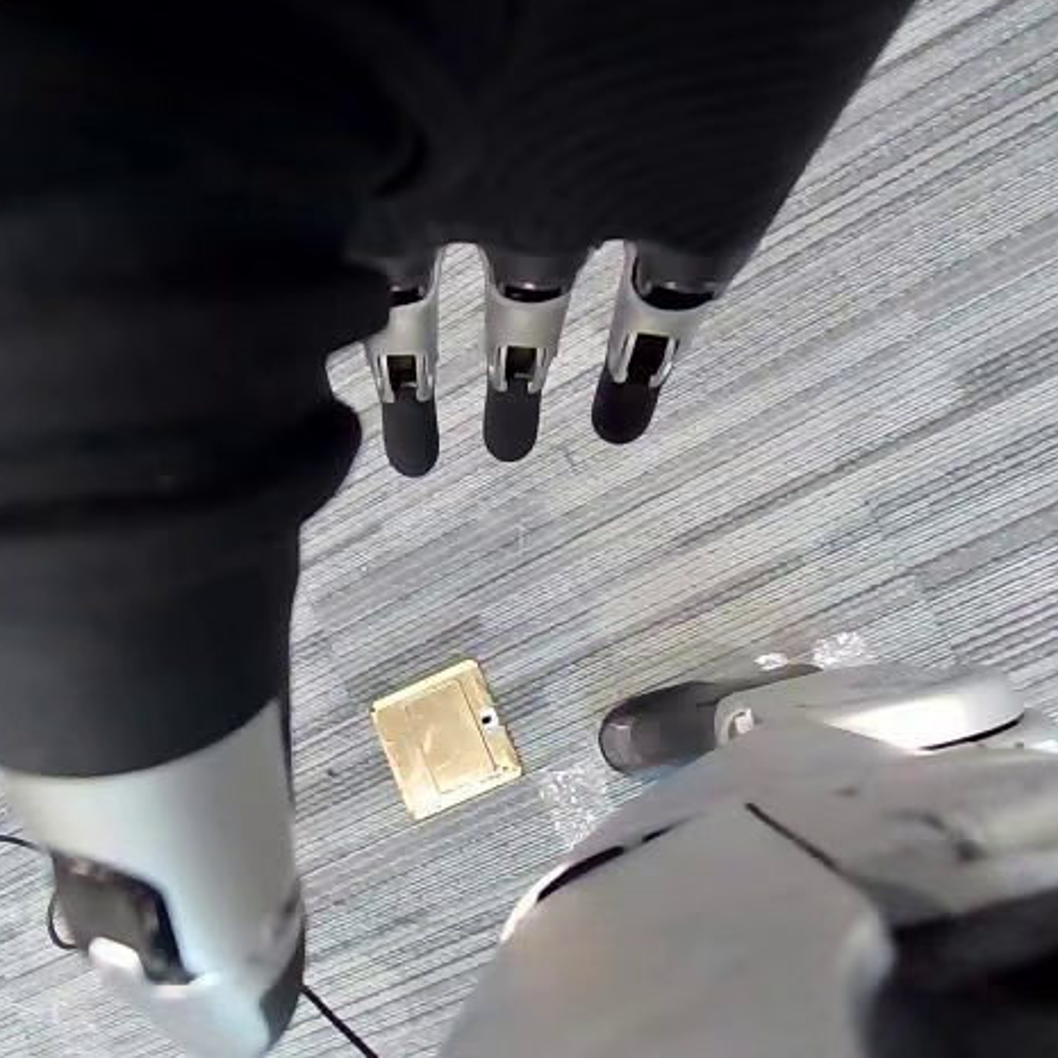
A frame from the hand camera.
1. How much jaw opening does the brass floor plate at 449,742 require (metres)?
0.113
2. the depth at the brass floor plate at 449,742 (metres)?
0.630
